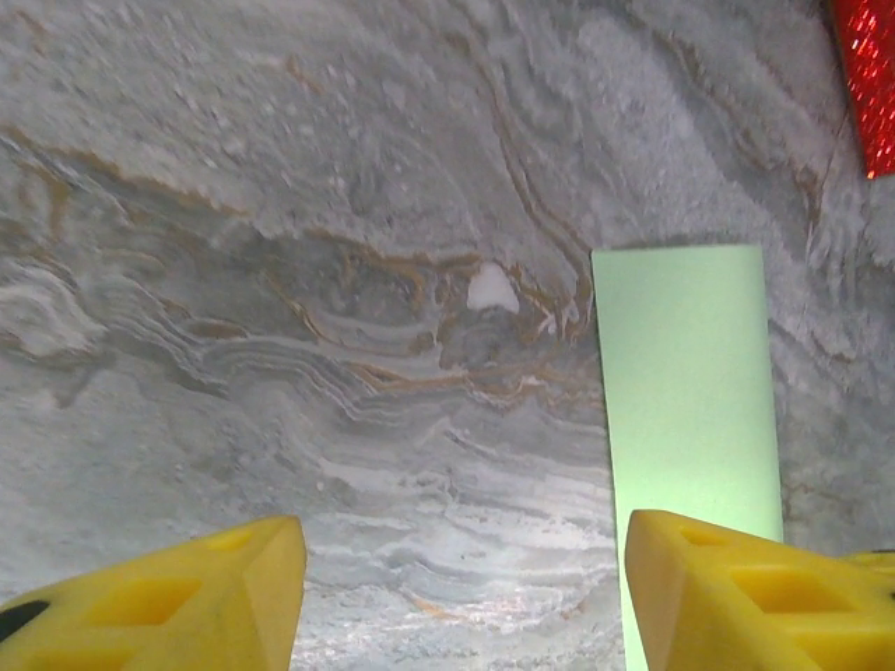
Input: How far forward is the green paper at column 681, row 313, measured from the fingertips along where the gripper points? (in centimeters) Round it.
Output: 16 cm
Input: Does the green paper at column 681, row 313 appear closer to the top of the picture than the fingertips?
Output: yes
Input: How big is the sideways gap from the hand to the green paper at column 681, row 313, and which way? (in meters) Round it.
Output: 0.10 m to the right
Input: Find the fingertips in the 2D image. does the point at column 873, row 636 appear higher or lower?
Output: lower
